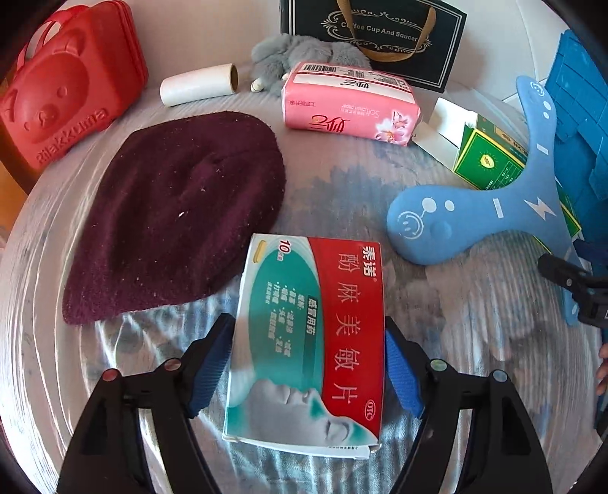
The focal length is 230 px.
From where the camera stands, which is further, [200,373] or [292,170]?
[292,170]

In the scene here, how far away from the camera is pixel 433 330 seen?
0.11m

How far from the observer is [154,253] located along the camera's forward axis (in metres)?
0.12

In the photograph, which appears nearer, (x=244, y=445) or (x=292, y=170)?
(x=244, y=445)

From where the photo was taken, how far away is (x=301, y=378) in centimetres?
8.7

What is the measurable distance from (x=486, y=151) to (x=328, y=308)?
187 millimetres

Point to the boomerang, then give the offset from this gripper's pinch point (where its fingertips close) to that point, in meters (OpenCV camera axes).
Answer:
(494,212), offset (0.137, -0.066, -0.007)

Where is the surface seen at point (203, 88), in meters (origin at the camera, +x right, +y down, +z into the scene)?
(-0.120, -0.202, 0.208)

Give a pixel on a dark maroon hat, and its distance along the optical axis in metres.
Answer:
[178,205], 0.133 metres

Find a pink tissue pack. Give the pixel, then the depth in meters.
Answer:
[350,102], 0.153 meters

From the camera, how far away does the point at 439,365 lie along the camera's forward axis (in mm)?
68

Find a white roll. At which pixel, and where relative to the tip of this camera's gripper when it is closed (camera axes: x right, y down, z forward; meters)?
(198, 86), offset (-0.126, -0.239, 0.074)

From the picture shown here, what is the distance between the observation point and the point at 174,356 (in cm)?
10.6

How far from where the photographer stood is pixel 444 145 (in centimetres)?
18.4

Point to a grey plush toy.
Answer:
[288, 53]

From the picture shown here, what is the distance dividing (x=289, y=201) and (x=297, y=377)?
0.11 m

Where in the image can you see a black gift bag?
(372, 34)

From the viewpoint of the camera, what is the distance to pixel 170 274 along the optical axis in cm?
11.3

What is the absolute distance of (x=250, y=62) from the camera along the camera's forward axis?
0.30m

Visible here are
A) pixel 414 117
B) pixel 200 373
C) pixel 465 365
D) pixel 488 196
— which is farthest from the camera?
pixel 414 117

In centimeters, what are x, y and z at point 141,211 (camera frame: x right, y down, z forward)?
(-11.2, -3.1, 13.2)

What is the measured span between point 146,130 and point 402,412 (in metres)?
0.32

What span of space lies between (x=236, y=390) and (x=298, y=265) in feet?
0.21
